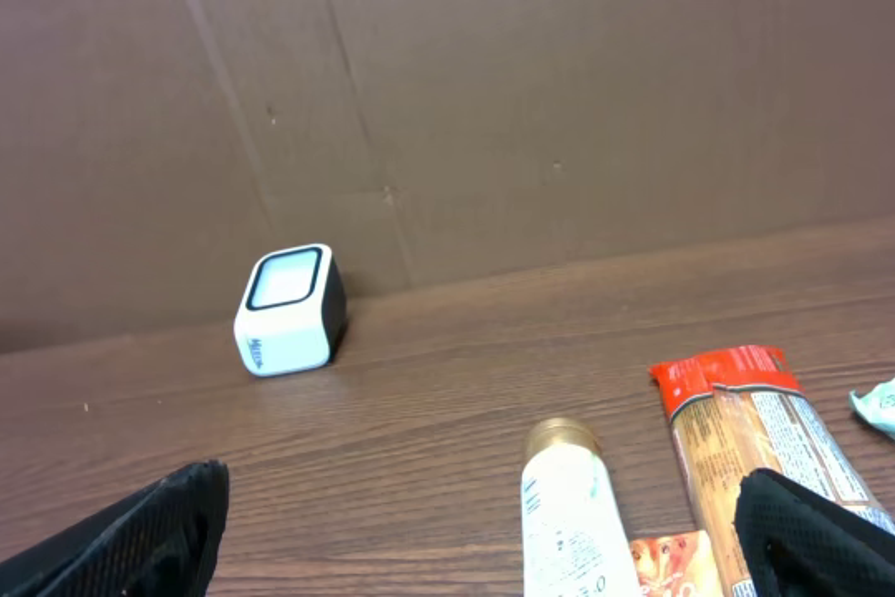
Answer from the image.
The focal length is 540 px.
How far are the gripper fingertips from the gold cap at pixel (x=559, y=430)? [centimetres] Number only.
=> 21.4
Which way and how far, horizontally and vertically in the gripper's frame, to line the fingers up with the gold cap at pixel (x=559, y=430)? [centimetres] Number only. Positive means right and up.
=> (4.2, -12.2)
